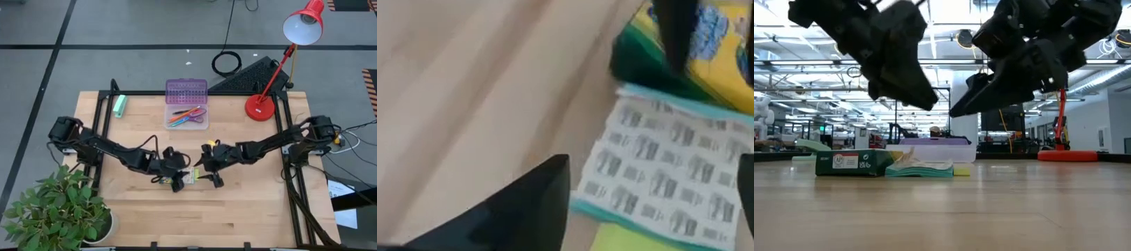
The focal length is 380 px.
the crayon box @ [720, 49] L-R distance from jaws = right: 5 cm
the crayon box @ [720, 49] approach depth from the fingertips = 11 cm
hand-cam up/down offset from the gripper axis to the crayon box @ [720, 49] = up: 1 cm
